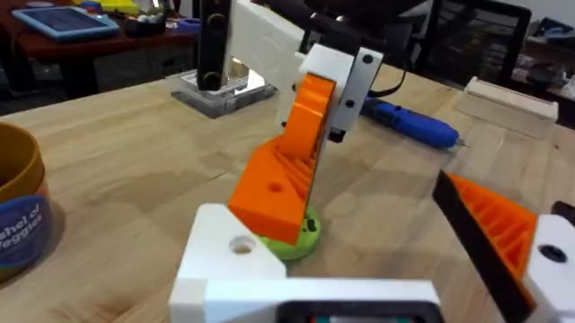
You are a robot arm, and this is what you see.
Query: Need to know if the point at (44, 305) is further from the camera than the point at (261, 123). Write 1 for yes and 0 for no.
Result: 0
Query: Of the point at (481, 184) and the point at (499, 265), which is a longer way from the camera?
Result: point at (481, 184)
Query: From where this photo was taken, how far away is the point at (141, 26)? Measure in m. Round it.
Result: 1.01
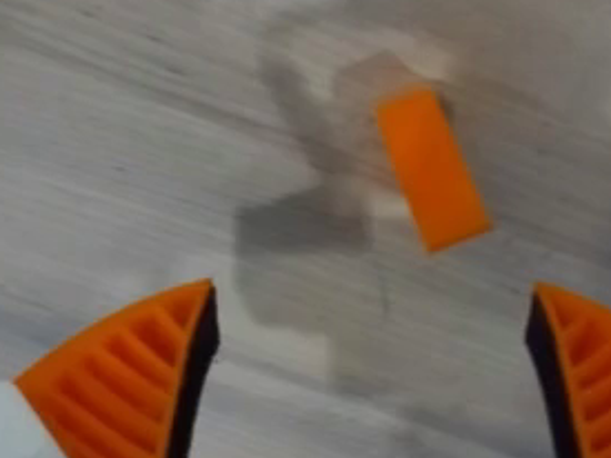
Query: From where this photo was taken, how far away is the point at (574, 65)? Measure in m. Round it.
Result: 0.30
